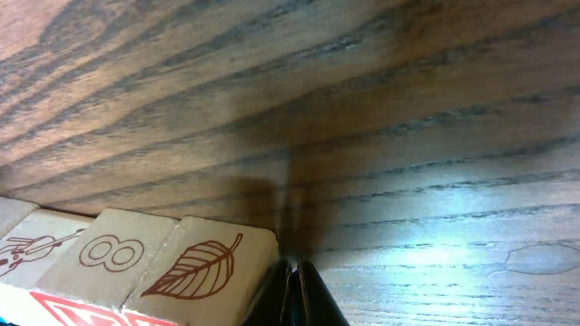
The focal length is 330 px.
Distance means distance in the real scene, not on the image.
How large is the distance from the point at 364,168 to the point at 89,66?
0.065m

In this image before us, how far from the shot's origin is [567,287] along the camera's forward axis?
7.7cm

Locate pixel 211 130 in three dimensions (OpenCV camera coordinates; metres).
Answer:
(-0.018, -0.007, 0.075)

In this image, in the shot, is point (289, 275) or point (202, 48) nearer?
point (202, 48)

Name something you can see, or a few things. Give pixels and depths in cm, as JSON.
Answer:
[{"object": "leaf block", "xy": [204, 270], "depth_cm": 8.2}]

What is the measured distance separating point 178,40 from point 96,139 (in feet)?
0.141

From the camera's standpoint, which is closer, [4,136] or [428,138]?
[428,138]

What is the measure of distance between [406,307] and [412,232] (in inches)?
1.36

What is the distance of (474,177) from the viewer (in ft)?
0.213

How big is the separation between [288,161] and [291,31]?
2.9 cm

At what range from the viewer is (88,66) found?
0.239 feet

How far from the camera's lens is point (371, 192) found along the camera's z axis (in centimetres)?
7.4

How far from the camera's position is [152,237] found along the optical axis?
0.309 feet

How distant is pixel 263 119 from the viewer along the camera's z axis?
6.9 centimetres

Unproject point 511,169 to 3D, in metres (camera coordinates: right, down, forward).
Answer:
(0.042, 0.001, 0.062)

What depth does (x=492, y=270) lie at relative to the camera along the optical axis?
80 mm

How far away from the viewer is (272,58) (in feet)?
0.199

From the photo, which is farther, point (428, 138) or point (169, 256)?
point (169, 256)
